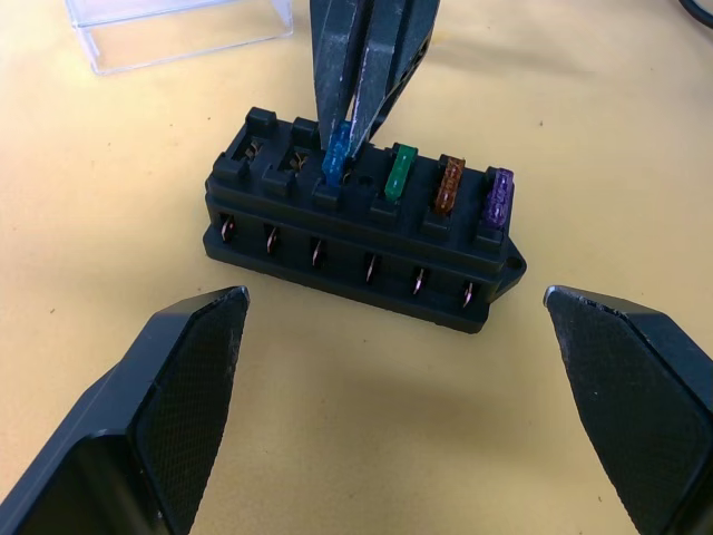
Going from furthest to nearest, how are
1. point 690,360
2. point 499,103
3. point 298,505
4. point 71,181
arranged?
point 499,103, point 71,181, point 298,505, point 690,360

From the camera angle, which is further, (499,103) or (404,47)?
(499,103)

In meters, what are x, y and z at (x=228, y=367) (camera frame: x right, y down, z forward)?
(-0.027, 0.021, 0.092)

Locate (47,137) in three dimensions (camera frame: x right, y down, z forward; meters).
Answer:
(-0.118, -0.049, 0.165)

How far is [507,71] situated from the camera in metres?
0.209

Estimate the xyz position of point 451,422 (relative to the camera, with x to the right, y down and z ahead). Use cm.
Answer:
(2.6, 4.4, 12.2)

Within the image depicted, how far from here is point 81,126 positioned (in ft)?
0.555

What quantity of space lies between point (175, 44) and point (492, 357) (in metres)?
0.190

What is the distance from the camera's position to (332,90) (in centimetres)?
12.6

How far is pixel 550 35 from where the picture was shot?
229 mm

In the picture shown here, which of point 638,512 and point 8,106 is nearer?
point 638,512

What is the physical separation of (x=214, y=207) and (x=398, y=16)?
2.97 inches

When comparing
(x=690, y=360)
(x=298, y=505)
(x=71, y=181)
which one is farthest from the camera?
(x=71, y=181)

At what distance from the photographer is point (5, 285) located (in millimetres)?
132

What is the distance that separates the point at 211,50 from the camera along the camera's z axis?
0.198 m

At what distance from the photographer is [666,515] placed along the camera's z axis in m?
0.064

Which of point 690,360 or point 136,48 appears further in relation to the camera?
point 136,48

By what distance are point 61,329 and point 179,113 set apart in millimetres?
96

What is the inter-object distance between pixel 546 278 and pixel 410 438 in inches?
2.93

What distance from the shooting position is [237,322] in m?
0.099

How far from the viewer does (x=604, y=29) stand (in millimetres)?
236

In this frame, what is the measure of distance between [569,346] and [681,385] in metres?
0.032

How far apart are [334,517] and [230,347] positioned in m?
0.052
